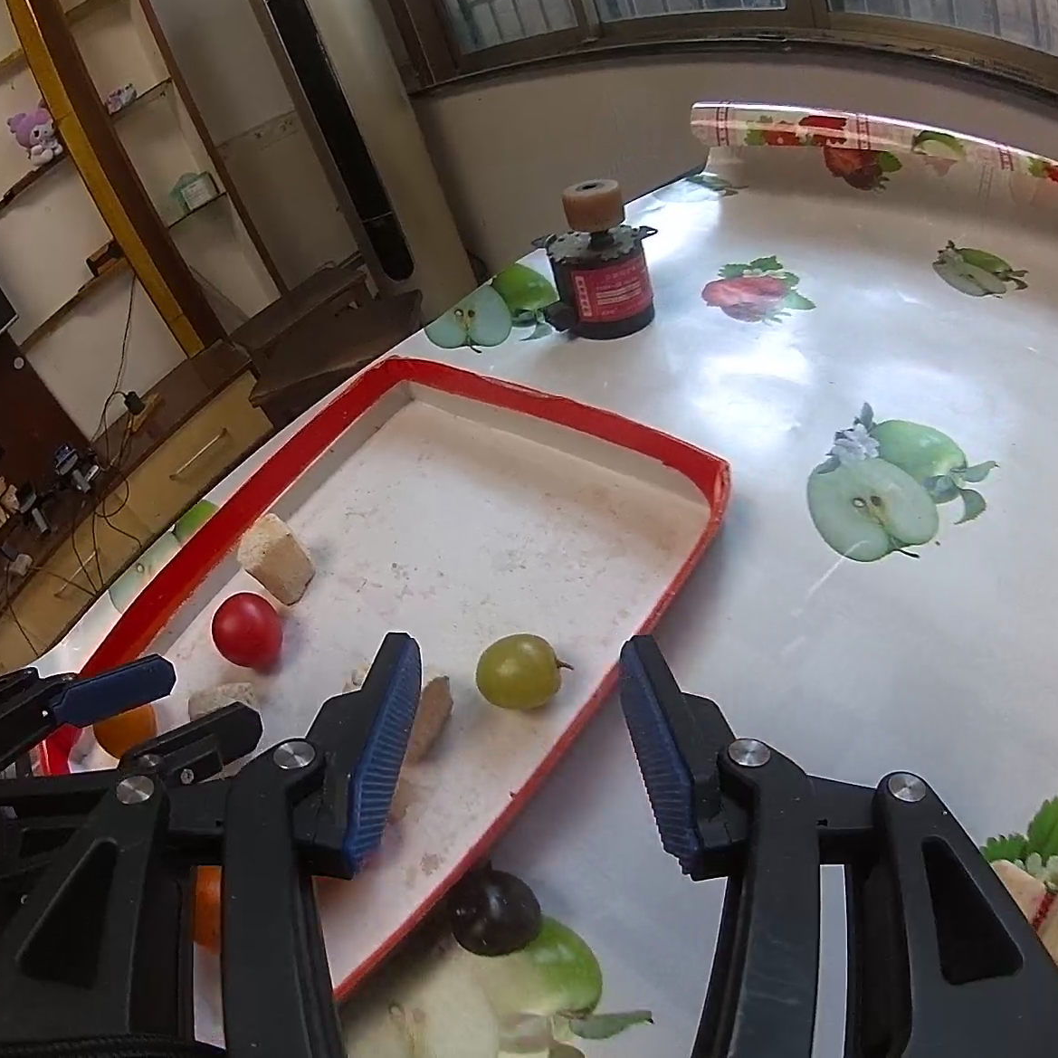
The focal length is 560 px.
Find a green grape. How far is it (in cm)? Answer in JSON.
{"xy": [519, 670], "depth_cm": 17.2}
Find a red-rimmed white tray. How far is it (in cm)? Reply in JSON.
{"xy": [710, 479], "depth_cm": 20.0}
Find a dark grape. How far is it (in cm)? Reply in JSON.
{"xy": [495, 912], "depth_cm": 12.0}
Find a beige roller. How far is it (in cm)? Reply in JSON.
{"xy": [594, 204], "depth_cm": 26.6}
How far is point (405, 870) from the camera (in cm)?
15.3
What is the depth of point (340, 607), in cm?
23.1
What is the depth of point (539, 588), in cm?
21.3
